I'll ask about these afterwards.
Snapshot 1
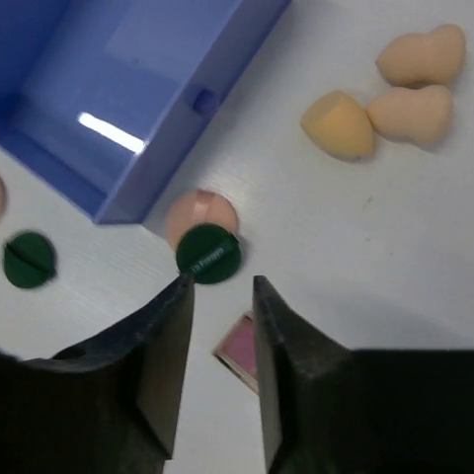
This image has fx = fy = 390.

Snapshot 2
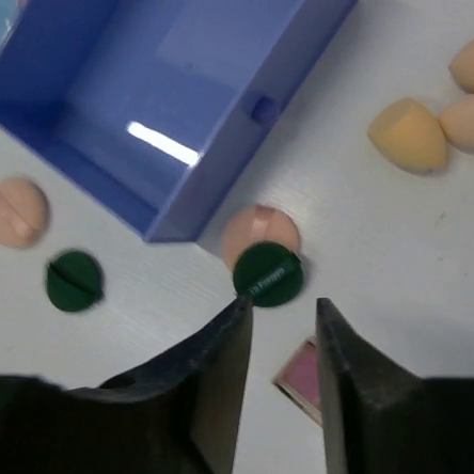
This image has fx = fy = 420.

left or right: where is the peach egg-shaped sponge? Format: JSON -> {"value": "right"}
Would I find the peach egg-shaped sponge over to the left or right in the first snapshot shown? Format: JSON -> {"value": "right"}
